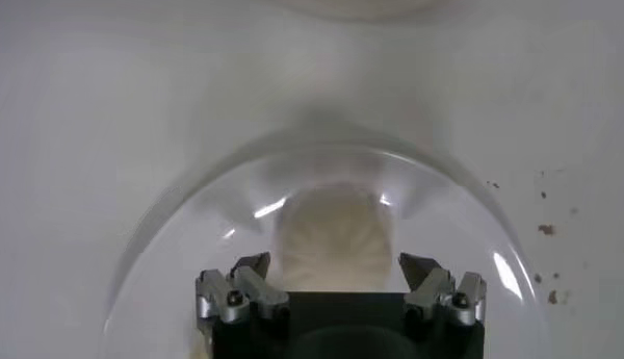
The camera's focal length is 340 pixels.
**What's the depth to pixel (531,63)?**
0.287 meters.

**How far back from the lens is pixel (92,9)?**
0.253 meters.

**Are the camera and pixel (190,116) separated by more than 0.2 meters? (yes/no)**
Yes.

